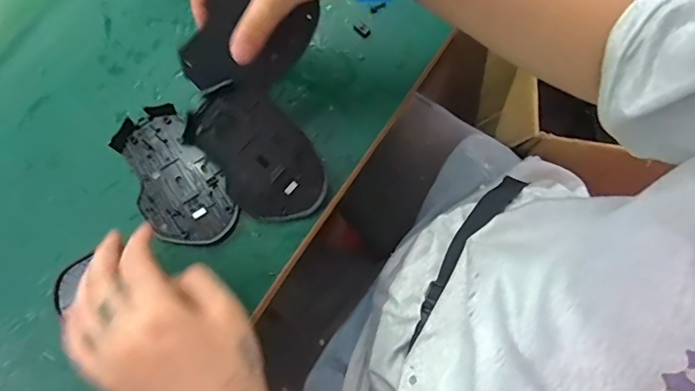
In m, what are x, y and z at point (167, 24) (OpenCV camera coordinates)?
(-0.153, -0.146, 0.407)

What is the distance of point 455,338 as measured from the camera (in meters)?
0.359

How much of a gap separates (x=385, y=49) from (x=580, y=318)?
10.47 inches

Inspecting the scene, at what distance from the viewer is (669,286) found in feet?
0.716

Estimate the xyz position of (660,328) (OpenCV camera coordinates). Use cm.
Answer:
(13.8, 5.9, 21.1)

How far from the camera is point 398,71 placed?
1.341 ft

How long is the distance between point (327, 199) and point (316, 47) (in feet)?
0.439

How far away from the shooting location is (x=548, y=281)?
0.938 ft

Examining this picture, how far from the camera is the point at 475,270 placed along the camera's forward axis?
0.346 m

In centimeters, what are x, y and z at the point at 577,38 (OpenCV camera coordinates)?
(16.1, -11.0, 33.4)

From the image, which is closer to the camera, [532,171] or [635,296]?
[635,296]

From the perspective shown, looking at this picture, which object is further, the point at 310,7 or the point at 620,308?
the point at 310,7

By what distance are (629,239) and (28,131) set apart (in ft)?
1.442

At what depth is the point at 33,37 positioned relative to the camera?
40.3 cm

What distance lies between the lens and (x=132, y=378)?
0.278 metres

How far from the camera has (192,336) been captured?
281 mm

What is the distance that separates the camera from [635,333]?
0.219 metres

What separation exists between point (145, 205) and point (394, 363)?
0.793 ft

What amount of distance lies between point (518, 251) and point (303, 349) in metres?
0.262

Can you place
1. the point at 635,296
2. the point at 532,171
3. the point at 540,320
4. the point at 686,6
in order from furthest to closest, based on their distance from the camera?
the point at 532,171
the point at 686,6
the point at 540,320
the point at 635,296

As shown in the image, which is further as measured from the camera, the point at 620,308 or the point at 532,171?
the point at 532,171

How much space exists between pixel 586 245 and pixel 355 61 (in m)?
0.238

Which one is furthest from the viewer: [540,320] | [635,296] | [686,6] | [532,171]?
[532,171]
